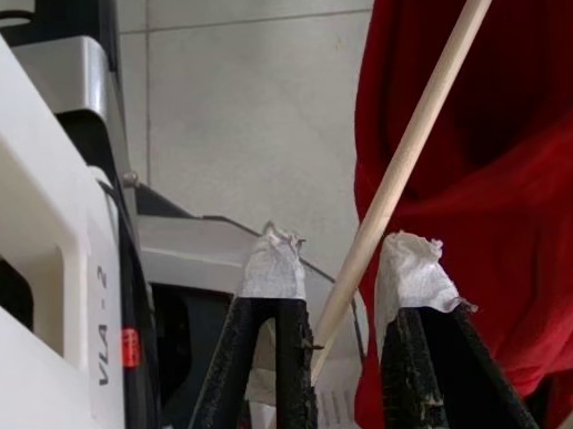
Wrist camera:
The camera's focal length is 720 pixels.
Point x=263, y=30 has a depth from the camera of 115 centimeters.
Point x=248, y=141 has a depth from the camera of 105 centimeters.
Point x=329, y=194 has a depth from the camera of 101 centimeters.
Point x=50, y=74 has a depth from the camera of 42 centimeters.
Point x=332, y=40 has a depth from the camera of 114 centimeters.
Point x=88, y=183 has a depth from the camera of 36 centimeters.
